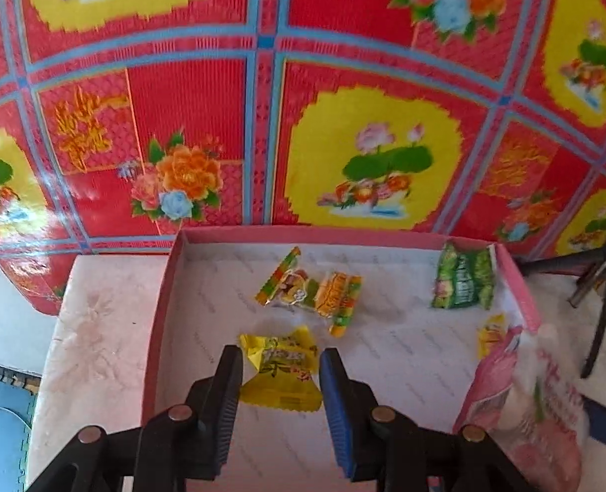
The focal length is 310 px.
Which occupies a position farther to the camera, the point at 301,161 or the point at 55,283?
the point at 55,283

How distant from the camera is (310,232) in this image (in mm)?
218

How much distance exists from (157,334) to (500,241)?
29.0 centimetres

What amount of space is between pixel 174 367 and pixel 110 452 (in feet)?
0.37

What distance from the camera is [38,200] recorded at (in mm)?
165

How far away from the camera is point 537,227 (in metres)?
0.23

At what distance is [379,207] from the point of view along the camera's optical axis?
0.21 meters

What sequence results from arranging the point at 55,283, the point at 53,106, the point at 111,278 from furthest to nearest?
the point at 55,283
the point at 111,278
the point at 53,106

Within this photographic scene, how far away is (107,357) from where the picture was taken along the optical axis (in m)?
0.16

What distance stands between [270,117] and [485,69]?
132 millimetres

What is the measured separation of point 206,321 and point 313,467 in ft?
0.37

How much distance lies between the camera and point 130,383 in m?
0.15

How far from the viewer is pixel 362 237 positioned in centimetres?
22.7

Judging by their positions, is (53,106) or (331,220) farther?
(331,220)

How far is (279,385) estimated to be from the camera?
0.342 feet

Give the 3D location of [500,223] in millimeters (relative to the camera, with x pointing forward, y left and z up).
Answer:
(228, -175, 24)

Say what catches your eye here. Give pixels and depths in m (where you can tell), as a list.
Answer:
- green packet (465,278): 0.213 m
- yellow packet (281,370)
- pink shallow box (164,316): 0.162 m
- red floral sheet (266,87): 0.143 m

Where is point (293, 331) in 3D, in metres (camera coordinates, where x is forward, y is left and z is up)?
(0.189, 0.006, -0.055)
